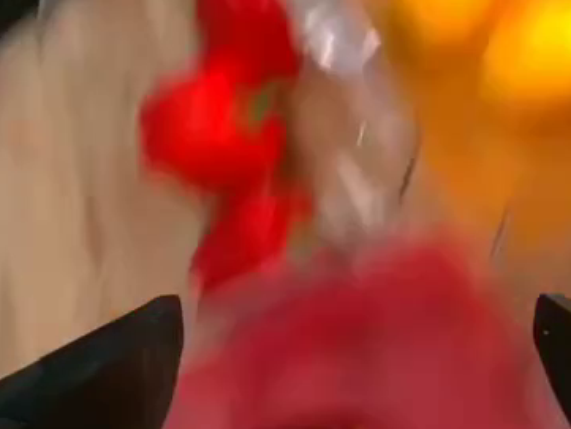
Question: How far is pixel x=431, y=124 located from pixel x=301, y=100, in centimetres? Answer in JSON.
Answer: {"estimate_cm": 9.2}

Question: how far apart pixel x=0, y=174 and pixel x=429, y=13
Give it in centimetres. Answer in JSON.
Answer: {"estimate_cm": 40.5}

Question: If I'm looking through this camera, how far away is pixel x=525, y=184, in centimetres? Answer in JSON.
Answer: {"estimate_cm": 26.0}

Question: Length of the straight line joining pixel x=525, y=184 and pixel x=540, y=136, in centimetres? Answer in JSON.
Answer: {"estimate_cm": 2.7}

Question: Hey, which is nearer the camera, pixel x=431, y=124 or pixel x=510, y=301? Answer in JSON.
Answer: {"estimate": "pixel x=510, y=301"}

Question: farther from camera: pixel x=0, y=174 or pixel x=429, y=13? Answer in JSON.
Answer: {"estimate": "pixel x=0, y=174"}

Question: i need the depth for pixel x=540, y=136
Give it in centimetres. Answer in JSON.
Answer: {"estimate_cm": 26.3}

